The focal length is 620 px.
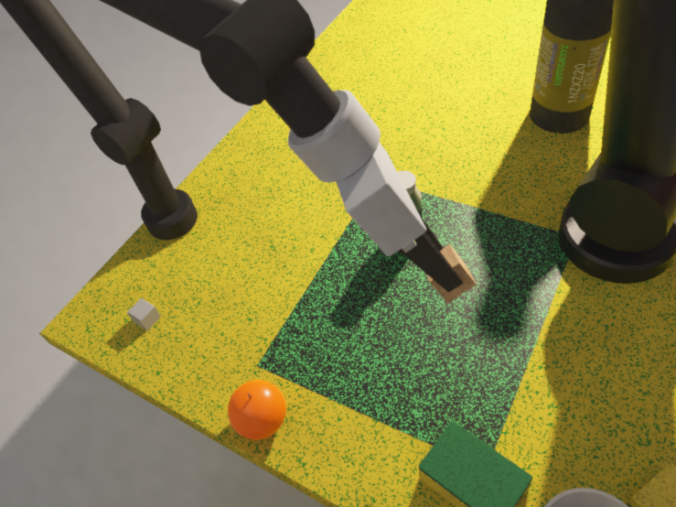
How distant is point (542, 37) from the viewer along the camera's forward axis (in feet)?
2.71

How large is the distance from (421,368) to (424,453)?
0.10m

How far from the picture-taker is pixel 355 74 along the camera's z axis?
105.2cm

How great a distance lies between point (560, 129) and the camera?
89.9cm

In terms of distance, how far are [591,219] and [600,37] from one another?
0.838 feet

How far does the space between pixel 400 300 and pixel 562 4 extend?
1.367 ft

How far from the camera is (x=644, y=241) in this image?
26.45 inches

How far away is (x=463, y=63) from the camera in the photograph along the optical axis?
1.03 meters

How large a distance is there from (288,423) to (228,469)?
68.3 cm

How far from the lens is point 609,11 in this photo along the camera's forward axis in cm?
75.7

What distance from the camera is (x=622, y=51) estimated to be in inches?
21.98

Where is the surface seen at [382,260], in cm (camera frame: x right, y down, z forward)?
(5.9, 0.9, 80.5)

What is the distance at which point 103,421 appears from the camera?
139.4 cm

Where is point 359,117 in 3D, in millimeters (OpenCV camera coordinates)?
(16, -102, 463)

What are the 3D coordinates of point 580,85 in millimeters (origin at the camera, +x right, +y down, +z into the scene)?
(330, -228, 837)

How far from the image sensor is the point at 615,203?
25.97 inches

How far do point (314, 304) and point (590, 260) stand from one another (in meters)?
0.34

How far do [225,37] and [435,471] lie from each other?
43.7 centimetres
